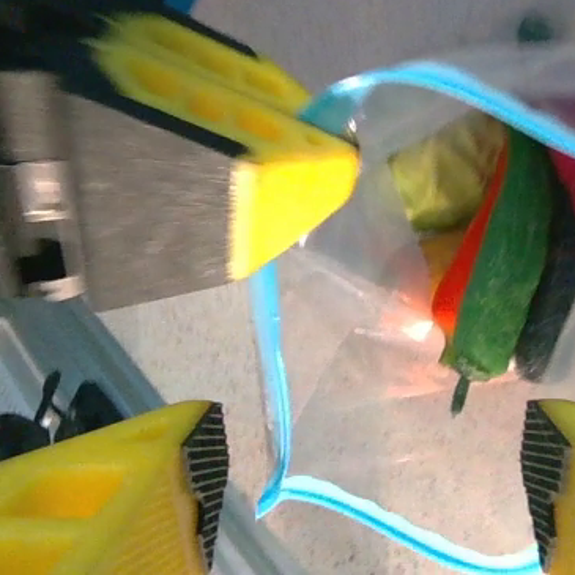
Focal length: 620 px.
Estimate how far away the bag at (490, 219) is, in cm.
39.4
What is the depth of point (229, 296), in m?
0.503
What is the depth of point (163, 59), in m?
0.136
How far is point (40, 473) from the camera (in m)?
0.069
